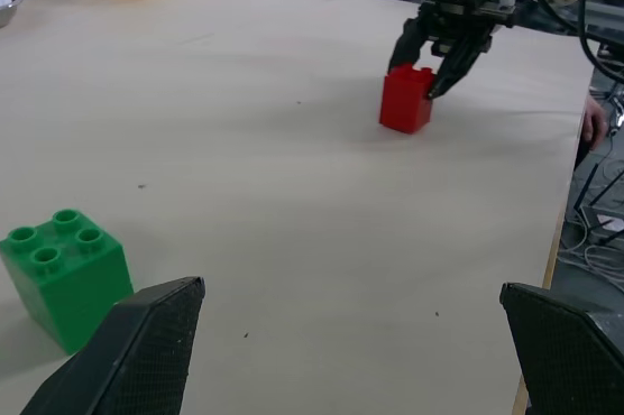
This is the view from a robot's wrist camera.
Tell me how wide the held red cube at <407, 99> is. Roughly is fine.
About 4 centimeters.

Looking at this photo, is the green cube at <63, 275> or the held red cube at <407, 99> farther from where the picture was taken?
The held red cube.

